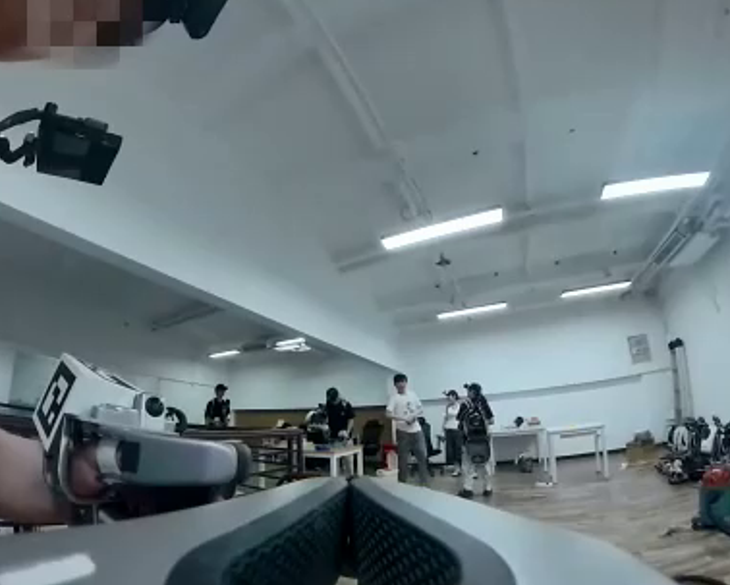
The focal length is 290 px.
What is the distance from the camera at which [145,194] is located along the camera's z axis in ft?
7.019

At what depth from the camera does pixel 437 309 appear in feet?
18.724

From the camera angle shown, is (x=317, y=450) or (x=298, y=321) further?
(x=298, y=321)

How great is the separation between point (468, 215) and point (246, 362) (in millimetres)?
5263

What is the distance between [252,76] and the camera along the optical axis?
7.217ft

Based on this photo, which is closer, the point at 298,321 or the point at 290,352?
the point at 298,321

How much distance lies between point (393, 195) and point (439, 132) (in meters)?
0.960

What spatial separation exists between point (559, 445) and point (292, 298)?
5.600 meters

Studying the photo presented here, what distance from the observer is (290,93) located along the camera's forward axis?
2392 mm

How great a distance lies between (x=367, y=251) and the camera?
14.513 ft

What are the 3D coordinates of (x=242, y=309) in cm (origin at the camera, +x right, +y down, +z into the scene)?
(-127.5, 16.0, 290.2)

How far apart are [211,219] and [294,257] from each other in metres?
1.259

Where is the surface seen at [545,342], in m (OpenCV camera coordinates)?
(3.668, 0.923, 5.366)

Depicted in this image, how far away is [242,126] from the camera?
2.592 meters

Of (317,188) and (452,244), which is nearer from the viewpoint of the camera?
(317,188)

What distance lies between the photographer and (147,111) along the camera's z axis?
212.2 centimetres

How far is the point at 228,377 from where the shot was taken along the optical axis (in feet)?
18.663
